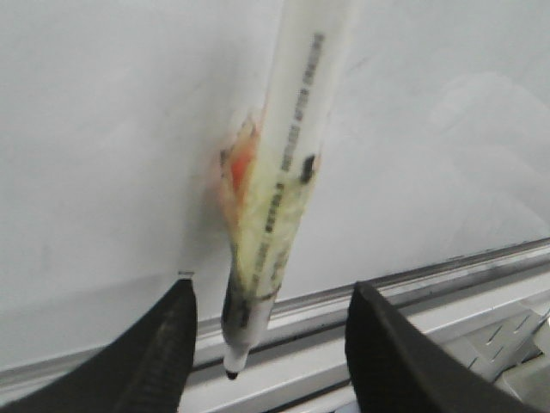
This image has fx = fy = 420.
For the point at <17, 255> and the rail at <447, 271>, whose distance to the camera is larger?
the rail at <447, 271>

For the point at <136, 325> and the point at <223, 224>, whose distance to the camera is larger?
the point at <223, 224>

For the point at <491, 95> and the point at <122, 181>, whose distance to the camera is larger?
the point at <491, 95>

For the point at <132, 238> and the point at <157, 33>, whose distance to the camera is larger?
the point at <132, 238>

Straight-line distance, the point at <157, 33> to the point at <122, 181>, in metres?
0.037 m

